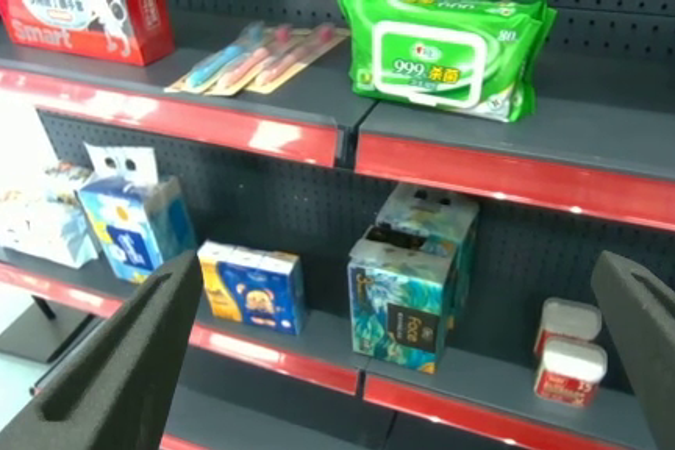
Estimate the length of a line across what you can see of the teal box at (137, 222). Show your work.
True span ≈ 15.4 cm
Opposite edges: (99, 240), (183, 201)
Span in the image = sqrt((183 - 99)^2 + (240 - 201)^2) = 93 px
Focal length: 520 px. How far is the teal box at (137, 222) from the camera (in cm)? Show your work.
Depth = focal length * true span / span in the image = 520 * 15.4 / 93 = 86.1 cm
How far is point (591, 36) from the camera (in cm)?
64.0
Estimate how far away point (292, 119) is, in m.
0.529
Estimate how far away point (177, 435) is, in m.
1.081
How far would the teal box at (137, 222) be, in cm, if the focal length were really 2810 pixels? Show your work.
Depth = focal length * true span / span in the image = 2810 * 15.4 / 93 = 465.3 cm
